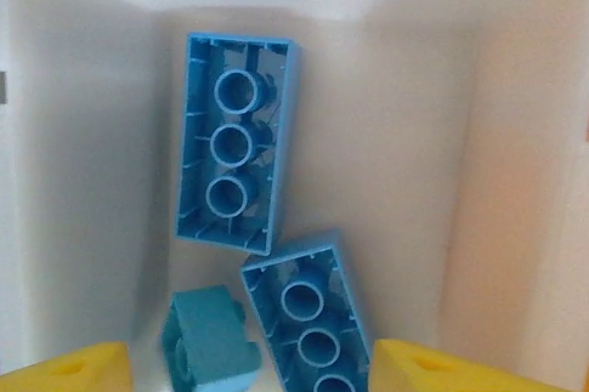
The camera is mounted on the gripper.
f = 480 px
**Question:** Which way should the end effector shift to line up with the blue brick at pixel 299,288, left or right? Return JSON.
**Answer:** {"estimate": "right"}

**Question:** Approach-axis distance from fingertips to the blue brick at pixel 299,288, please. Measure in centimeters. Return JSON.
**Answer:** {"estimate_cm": 5.3}

